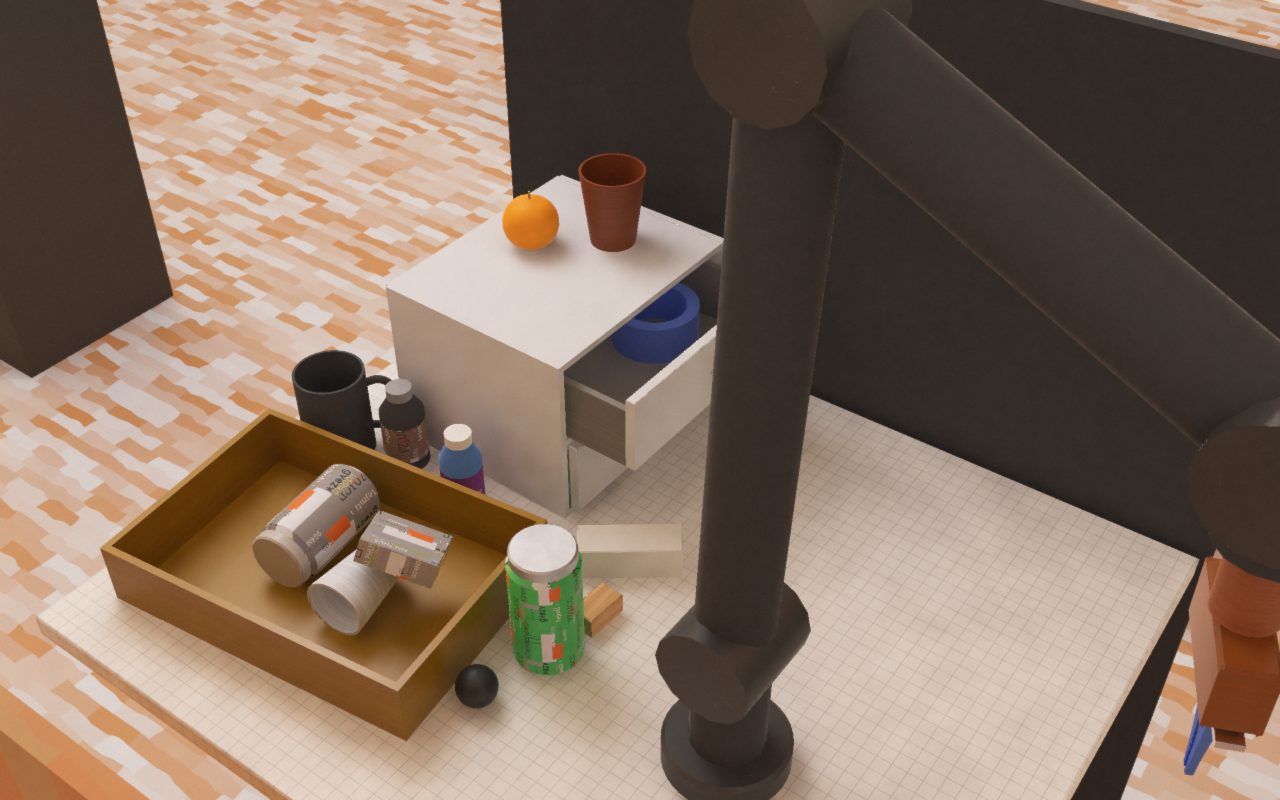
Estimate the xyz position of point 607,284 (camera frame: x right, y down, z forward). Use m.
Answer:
(-0.036, -0.130, 1.533)

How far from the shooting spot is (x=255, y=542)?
1434mm

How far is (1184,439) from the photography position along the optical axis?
1.443 m

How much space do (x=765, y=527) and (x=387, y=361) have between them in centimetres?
235.9

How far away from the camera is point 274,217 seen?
3.802 metres

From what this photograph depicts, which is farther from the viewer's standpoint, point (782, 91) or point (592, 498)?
point (592, 498)

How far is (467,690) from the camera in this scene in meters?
1.314

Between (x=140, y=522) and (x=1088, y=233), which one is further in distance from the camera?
(x=140, y=522)

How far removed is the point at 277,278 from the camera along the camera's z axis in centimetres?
356.8

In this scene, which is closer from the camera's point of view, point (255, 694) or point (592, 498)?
point (255, 694)

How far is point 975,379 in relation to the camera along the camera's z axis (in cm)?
156.6

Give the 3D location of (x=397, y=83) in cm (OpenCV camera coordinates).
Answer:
(-79.0, -103.1, 444.4)

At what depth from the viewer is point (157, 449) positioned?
3043 mm

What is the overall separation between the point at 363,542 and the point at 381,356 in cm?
199.4

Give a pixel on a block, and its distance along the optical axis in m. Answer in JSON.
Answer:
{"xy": [631, 550], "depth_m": 1.451}

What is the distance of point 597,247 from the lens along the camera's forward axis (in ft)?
5.208

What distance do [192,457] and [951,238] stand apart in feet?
6.743

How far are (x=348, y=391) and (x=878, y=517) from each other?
2.031 feet
